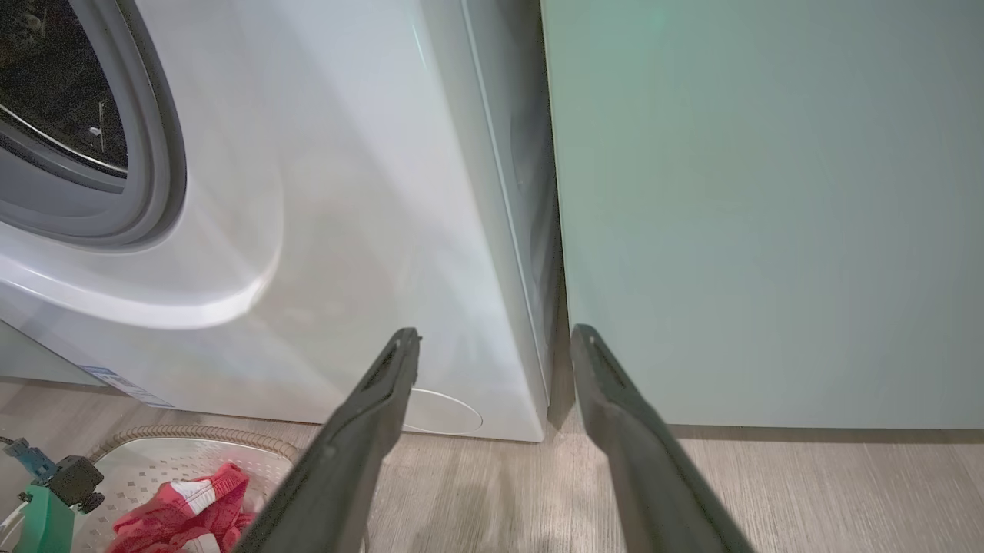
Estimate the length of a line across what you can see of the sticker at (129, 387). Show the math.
Actual size ≈ 11.1 cm
Edge pixels: (87, 365), (166, 407)
Size in the image = √((166 - 87)² + (407 - 365)²) = 89 px
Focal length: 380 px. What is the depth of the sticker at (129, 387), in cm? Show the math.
Distance from the camera = focal length × actual size / size in the image = 380 × 11.1 / 89 = 47.4 cm
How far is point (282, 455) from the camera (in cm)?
31.6
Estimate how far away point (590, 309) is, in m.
0.226
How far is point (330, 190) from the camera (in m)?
0.181
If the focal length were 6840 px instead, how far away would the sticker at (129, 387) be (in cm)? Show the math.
Distance from the camera = focal length × actual size / size in the image = 6840 × 11.1 / 89 = 853.1 cm
